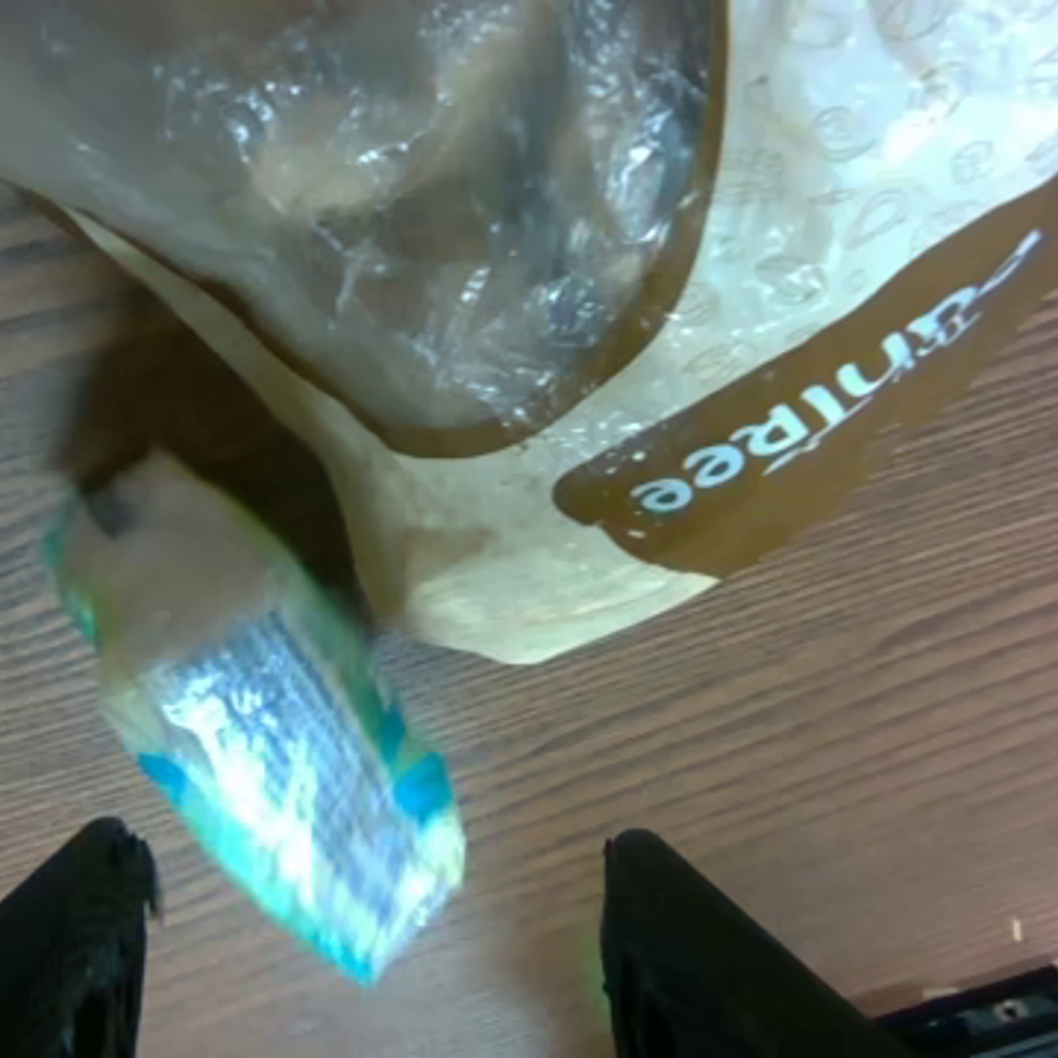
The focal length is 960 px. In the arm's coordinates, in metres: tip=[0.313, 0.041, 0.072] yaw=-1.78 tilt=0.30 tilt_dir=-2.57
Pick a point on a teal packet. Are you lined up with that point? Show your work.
Teal packet: pixel (251, 709)
Going straight down, the gripper lands at: (334, 615)
Offset right in the image ≈ -0.013 m
Offset up in the image ≈ -0.006 m
Image right, in the arm's axes = (cos(yaw), sin(yaw)) = (cos(-1.78), sin(-1.78)) = (-0.208, -0.978)
Image up, in the arm's axes = (-sin(yaw), cos(yaw)) = (0.978, -0.208)
Move = offset right × image right + offset up × image up = -0.013 × (-0.208, -0.978) + (-0.006) × (0.978, -0.208) = (-0.003, 0.014) m
Target = tip + move = (0.313, 0.041) + (-0.003, 0.014) = (0.310, 0.055) m
Length of the move = √((-0.003)² + 0.014²) = 0.014 m
Lined up (within 0.02 m)? 0.014 < 0.02, so yes
